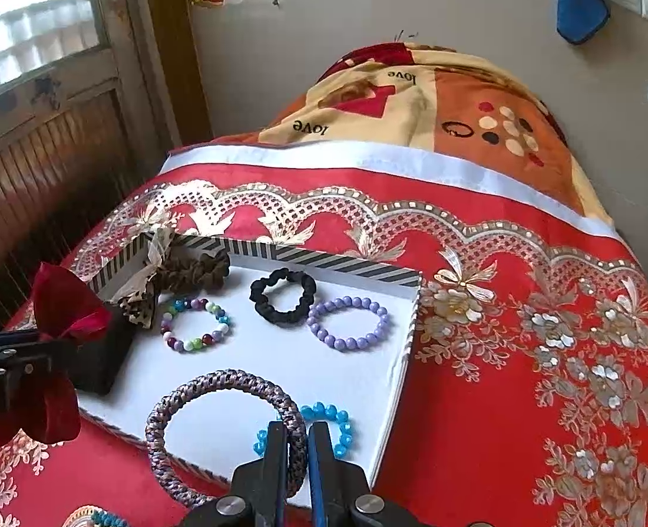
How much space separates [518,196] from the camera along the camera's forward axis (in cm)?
41.4

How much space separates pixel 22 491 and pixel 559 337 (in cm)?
52.4

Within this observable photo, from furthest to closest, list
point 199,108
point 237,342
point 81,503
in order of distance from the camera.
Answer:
point 199,108, point 237,342, point 81,503

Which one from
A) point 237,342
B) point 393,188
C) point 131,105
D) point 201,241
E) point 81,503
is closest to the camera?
point 81,503

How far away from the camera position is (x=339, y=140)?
0.494m

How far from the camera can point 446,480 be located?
8.14 inches

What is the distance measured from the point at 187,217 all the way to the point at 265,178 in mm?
119

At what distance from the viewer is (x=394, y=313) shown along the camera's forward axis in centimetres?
33.0

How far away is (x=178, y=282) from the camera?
13.63 inches

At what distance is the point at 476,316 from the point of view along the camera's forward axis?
1.084 ft

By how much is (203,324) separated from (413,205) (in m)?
0.273

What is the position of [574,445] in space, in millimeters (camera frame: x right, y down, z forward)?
(210, 130, 216)

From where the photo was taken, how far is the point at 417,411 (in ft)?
0.829

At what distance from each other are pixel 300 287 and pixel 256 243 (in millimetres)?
64

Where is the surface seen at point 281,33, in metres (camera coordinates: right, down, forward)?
(-0.076, -0.512, 0.679)

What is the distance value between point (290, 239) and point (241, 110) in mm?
561

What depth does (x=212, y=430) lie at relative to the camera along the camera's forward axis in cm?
23.9

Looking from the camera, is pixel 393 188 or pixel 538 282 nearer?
pixel 538 282

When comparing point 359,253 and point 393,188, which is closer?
point 359,253

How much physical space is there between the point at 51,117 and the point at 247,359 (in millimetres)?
572

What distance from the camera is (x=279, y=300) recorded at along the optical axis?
1.142ft

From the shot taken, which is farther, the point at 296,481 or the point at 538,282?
the point at 538,282

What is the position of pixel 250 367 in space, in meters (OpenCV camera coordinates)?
(-0.060, 0.085, 0.286)
